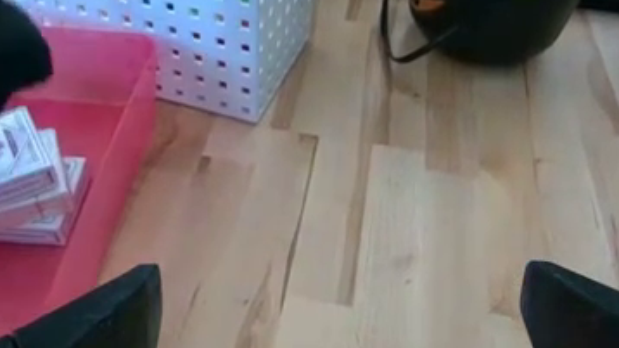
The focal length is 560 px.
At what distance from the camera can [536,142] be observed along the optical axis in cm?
47.9

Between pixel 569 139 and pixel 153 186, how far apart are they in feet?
1.146

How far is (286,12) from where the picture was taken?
463 millimetres

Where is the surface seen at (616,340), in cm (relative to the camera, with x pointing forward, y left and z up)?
(8.0, -4.4, -2.4)

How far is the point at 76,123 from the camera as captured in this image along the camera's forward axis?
1.496ft

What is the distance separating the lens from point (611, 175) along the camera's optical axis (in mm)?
458

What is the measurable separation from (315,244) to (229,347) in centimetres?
9.5

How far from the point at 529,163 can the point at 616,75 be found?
0.179m

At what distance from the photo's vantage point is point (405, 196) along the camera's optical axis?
427 millimetres

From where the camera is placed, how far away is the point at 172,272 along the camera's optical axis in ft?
1.195

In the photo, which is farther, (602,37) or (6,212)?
(602,37)

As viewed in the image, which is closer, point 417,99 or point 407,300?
point 407,300

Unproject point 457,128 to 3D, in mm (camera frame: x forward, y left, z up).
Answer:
(484, -126, 38)

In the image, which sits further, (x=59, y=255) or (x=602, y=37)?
(x=602, y=37)

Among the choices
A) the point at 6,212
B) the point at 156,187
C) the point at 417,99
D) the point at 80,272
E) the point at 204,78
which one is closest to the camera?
the point at 80,272

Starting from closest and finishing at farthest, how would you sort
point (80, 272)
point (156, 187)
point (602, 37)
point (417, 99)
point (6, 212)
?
1. point (80, 272)
2. point (6, 212)
3. point (156, 187)
4. point (417, 99)
5. point (602, 37)

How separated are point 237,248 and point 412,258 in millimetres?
120

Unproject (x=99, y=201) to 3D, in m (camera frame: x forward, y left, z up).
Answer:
(0.336, 0.128, -0.017)

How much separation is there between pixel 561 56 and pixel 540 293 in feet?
1.770

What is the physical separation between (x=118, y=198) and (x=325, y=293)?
0.156 meters

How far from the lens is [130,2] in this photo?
1.378 ft

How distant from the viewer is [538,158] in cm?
46.7

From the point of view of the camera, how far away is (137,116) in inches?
15.76
